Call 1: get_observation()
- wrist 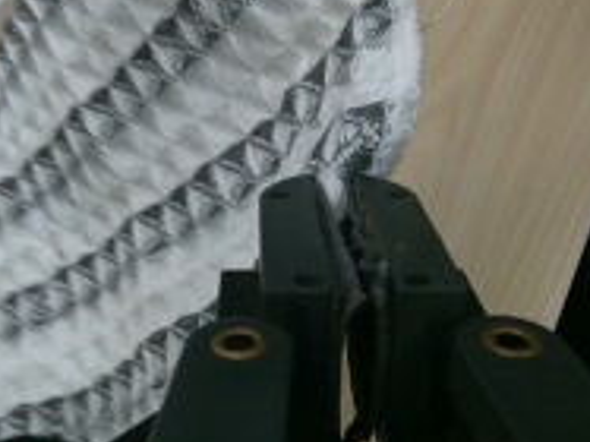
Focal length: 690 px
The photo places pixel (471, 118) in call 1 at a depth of 25.8 cm.
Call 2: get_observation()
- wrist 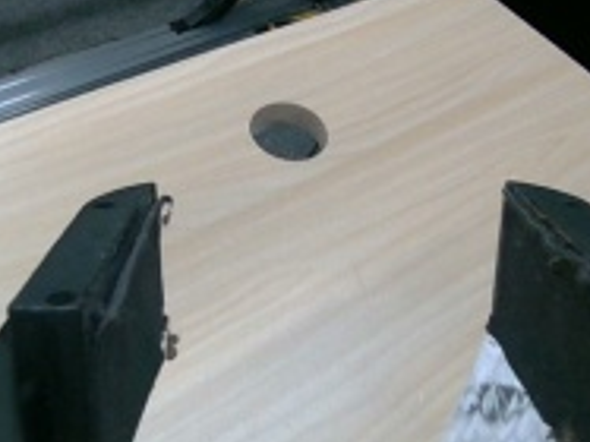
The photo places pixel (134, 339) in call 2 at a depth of 8.6 cm.
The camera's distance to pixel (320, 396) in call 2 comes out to 32.9 cm.
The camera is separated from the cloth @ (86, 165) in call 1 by 20.7 cm.
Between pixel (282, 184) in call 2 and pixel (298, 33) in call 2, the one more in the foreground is pixel (282, 184) in call 2.
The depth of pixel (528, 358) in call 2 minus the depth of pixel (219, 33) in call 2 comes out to -132.9 cm.
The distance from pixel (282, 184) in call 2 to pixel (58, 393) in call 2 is 33.2 cm.
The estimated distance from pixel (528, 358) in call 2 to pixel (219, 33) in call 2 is 140.6 cm.
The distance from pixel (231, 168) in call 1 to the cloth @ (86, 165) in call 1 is 5.7 cm.
